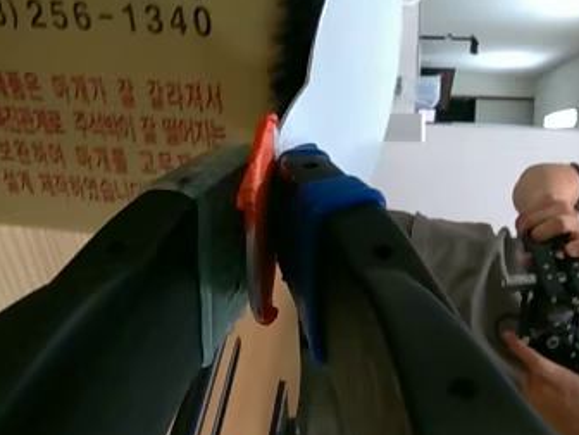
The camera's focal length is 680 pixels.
[request] Which is nearer to the camera, would you say: the surface at [280, 332] or the surface at [331, 52]?
[reply] surface at [331, 52]
[request] For this image, determine the depth of the surface at [216, 121]. Use centimetres. Digits only.
[reply] 14.5
[request] Which has the larger distance to the camera, the surface at [324, 100] or the surface at [388, 294]?
[reply] surface at [324, 100]
[request] Which is more close to camera, the surface at [435, 133] or the surface at [6, 145]?
[reply] surface at [6, 145]
